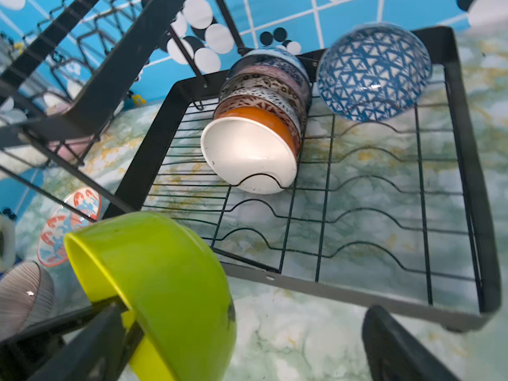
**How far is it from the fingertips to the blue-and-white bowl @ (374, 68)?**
329 millimeters from the fingertips.

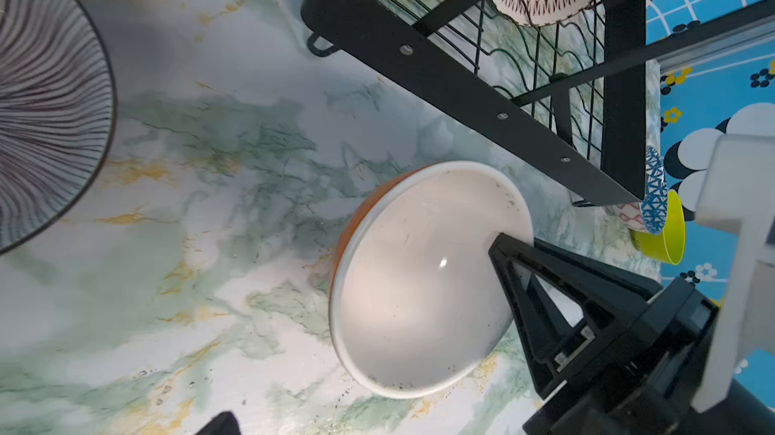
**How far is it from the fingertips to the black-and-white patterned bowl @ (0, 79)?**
197 millimeters from the fingertips.

